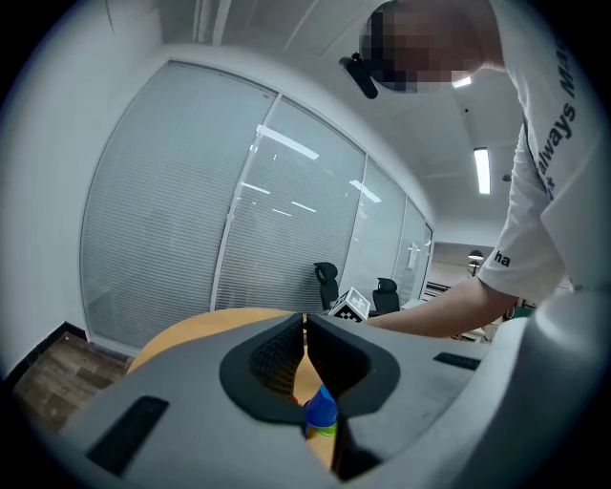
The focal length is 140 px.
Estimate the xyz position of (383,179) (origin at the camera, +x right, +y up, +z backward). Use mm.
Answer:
(1012, 860, -1635)

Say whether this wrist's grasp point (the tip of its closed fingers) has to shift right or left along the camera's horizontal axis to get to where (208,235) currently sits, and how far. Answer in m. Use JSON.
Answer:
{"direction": "left", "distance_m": 0.617}

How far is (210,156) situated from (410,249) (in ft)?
9.80

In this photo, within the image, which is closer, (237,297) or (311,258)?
(237,297)

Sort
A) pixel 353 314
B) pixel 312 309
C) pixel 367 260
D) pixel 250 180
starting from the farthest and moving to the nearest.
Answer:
pixel 367 260 → pixel 312 309 → pixel 250 180 → pixel 353 314

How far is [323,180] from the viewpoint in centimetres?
117.8

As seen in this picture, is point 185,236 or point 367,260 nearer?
point 185,236

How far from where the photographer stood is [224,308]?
2.976 ft

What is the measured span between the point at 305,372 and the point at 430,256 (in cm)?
407.1

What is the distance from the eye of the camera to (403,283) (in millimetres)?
2212

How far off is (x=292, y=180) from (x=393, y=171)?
1673 millimetres

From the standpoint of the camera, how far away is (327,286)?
107.9cm

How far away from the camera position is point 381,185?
1615mm

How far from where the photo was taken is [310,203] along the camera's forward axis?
1145 mm

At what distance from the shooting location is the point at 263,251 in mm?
1003

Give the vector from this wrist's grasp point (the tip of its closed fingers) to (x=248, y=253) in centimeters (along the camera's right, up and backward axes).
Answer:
(-39.5, -0.2, -84.4)

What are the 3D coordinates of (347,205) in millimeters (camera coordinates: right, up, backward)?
(420, 388, -1351)

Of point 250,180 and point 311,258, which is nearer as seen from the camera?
point 250,180

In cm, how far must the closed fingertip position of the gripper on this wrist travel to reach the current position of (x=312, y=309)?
129.9

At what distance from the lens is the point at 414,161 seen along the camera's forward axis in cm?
214.6

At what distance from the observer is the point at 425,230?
2637mm

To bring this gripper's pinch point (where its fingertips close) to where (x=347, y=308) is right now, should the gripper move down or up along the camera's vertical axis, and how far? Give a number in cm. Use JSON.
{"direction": "down", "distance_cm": 8.3}

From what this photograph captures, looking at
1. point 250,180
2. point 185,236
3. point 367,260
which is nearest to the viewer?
point 185,236

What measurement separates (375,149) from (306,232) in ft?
4.84

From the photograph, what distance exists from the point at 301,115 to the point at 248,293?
1.53m

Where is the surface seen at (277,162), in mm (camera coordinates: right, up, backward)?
(-203, 611, -970)

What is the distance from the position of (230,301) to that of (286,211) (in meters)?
0.77
